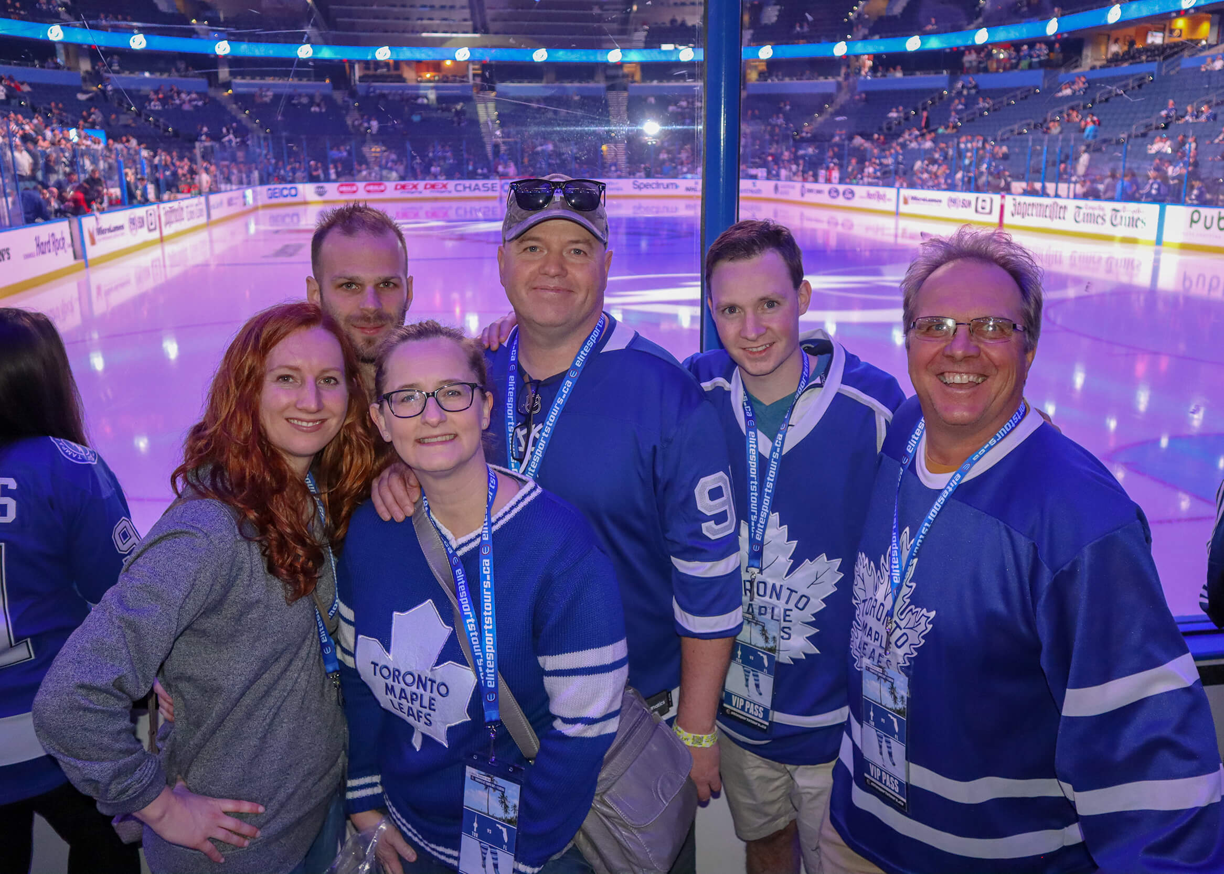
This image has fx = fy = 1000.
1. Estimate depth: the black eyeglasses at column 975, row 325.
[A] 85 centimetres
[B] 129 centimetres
B
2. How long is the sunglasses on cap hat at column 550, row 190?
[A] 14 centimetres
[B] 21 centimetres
A
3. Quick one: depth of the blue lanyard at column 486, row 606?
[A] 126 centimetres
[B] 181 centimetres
A
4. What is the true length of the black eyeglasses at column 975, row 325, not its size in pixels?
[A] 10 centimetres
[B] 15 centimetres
B
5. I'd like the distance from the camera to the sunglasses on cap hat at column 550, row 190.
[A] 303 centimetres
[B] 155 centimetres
B
